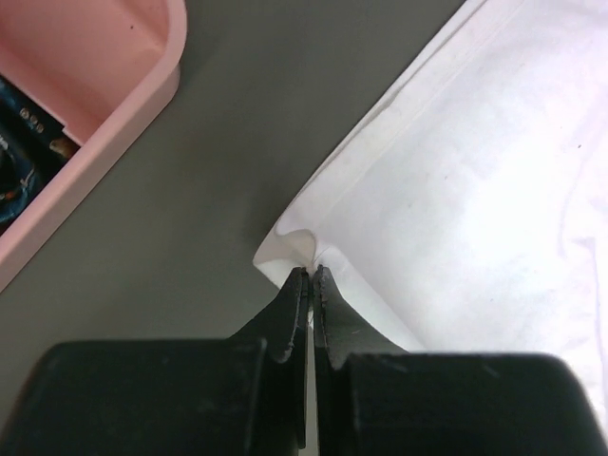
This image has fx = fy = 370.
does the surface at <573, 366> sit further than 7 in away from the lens Yes
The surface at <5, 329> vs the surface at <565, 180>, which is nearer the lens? surface at <5, 329>
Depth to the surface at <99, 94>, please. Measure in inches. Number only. 7.5
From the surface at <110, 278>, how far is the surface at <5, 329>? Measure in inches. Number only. 2.4
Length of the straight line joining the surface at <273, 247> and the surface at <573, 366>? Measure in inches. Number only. 10.5
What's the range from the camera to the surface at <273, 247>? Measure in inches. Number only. 8.9
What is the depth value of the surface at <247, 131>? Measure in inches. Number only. 8.4
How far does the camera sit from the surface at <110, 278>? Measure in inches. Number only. 8.3
